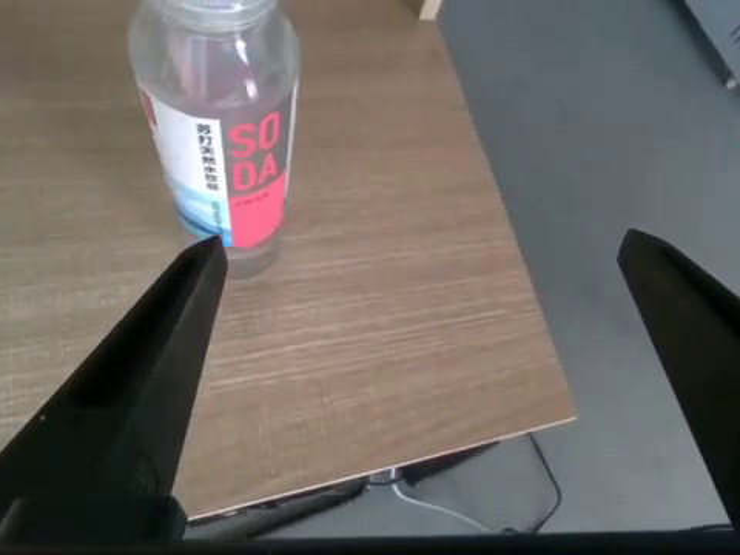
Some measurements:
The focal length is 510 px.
**Question:** Depth estimate for the surface at [602, 521], please. [centimeters] Roughly is fine.
**Answer:** 102

**Question:** At what distance from the camera does the surface at [122, 247] appear (centimeters)? Roughly is fine.
**Answer:** 28

**Question:** From the camera, how far is the surface at [128, 216] (centimeters)? Roughly is fine.
**Answer:** 29

**Question:** From this vantage point, how far off is the surface at [25, 264] (centimeters)? Roughly is fine.
**Answer:** 27

**Question:** Tell me the distance between the camera and the surface at [73, 310]. [centimeters] Roughly is fine.
**Answer:** 27

**Question:** Estimate how far from the lens the surface at [245, 404] is. [centimeters] Roughly is fine.
**Answer:** 27

